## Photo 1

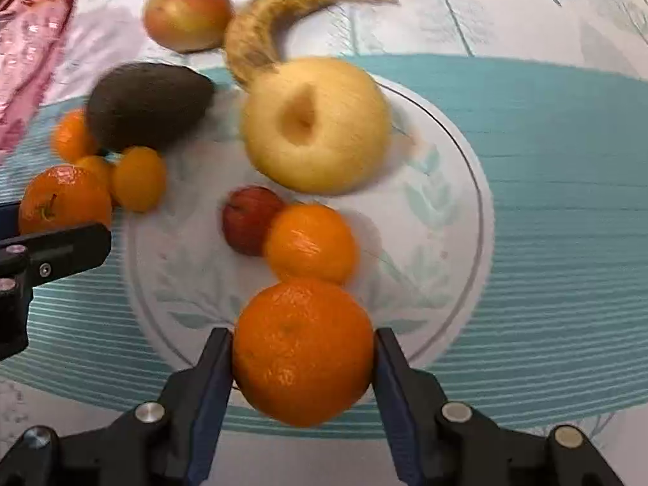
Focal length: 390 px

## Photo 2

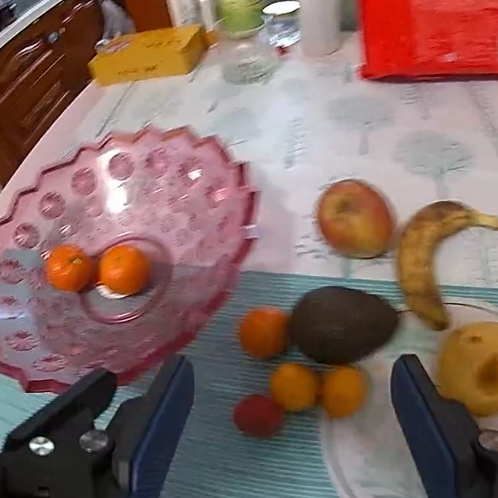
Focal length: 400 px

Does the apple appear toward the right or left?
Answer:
right
